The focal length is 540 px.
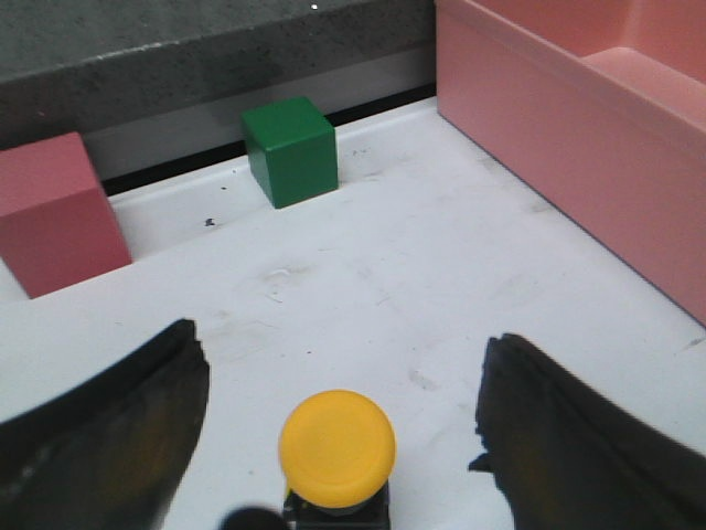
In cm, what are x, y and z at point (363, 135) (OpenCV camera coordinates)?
(0.8, -8.3, 42.5)

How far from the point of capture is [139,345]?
0.950ft

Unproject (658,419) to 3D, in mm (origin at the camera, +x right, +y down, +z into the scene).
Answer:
(143, 84, 257)

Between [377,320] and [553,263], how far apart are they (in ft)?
0.37

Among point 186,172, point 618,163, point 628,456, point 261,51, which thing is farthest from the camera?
point 186,172

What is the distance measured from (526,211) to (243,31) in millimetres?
217

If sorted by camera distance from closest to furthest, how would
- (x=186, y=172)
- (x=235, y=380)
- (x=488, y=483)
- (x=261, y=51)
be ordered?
1. (x=488, y=483)
2. (x=235, y=380)
3. (x=261, y=51)
4. (x=186, y=172)

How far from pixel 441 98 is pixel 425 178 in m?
0.08

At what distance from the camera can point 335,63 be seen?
15.54 inches

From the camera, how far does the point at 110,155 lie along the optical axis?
362mm

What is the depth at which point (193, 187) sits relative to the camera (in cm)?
38.1

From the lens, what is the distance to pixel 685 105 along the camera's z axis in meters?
0.45

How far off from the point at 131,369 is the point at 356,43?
0.35 metres

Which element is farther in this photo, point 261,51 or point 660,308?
point 261,51

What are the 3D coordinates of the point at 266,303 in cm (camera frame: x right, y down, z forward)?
(-5.0, 3.6, 30.8)

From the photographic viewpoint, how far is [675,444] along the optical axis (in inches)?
2.85

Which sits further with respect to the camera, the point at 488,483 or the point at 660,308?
the point at 660,308

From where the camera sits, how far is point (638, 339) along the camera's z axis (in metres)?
0.29

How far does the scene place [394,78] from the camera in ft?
1.42

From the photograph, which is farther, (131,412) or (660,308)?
(660,308)

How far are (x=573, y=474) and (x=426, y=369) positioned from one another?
199 millimetres

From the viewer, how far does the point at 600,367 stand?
27.7cm

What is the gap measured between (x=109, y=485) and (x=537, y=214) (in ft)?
1.06
